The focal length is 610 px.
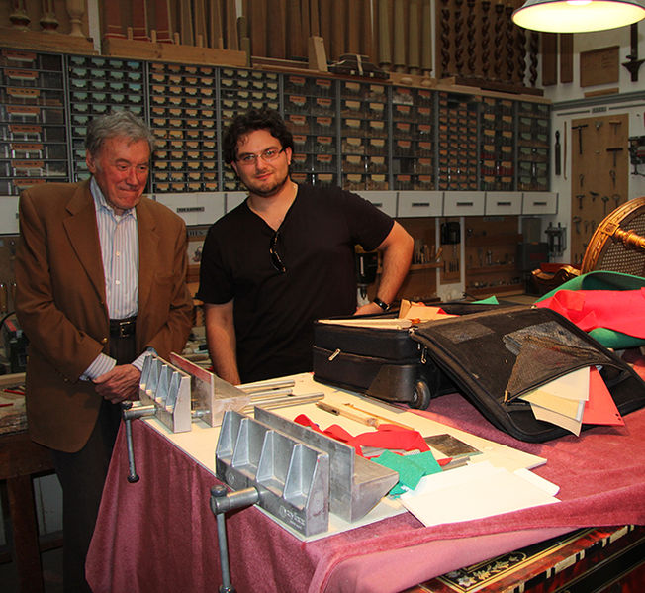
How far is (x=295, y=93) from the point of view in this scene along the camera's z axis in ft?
12.7

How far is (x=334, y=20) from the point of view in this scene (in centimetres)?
432

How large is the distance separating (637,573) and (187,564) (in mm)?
758

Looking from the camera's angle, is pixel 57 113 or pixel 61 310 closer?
pixel 61 310

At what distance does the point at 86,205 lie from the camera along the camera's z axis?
1.89 m

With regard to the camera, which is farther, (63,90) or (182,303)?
(63,90)

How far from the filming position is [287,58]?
4.11 metres

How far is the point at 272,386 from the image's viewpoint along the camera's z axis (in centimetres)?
145

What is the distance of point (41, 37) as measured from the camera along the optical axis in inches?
119

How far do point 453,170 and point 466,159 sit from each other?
170 mm

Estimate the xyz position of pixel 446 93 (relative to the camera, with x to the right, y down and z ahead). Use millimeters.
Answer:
(928, -1516, 4582)

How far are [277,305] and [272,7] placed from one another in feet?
9.13

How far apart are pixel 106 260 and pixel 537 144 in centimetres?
437

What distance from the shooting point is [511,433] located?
1.09 meters

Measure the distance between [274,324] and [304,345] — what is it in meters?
0.12

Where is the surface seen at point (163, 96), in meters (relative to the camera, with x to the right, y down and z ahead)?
(-0.89, -1.11, 3.42)

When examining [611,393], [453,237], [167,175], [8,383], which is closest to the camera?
[611,393]

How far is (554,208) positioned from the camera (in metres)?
5.39

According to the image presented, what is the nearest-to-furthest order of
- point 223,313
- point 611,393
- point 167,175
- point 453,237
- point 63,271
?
point 611,393
point 63,271
point 223,313
point 167,175
point 453,237

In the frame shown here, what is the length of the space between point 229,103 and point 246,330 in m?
2.01

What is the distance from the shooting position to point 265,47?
159 inches

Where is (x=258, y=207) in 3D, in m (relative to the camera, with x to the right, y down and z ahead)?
(-0.22, -0.31, 2.10)

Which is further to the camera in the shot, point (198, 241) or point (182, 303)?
point (198, 241)
